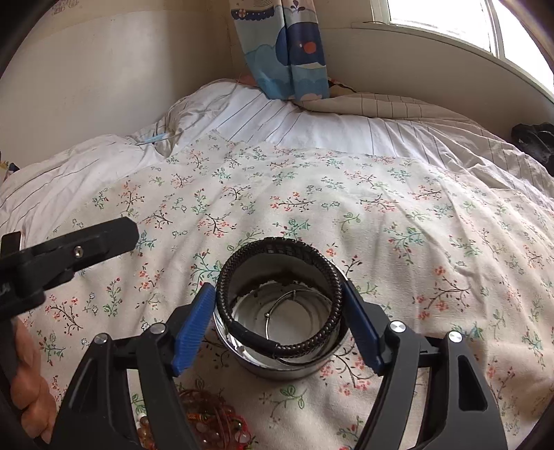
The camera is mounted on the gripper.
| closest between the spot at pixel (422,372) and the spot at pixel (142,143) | the spot at pixel (422,372) |
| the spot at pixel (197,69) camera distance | 0.735 meters |
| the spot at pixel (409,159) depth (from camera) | 0.370 meters |
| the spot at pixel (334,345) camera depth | 0.106 meters |
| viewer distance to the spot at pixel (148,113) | 0.622 meters |
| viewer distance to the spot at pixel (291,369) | 0.100 meters |
